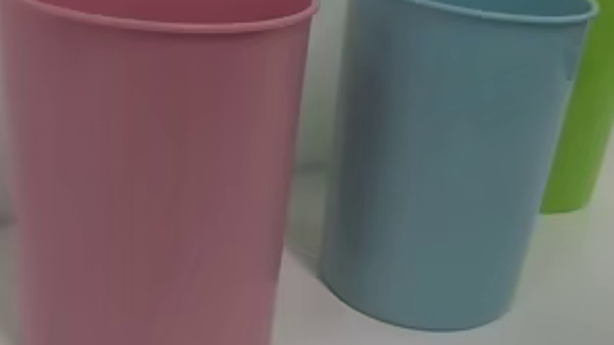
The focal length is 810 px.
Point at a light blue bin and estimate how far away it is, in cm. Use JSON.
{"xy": [449, 108], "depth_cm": 49.3}
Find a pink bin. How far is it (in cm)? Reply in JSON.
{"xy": [154, 141], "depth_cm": 38.0}
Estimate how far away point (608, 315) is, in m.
0.609
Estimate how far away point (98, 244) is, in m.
0.403
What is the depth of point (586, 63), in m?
0.685
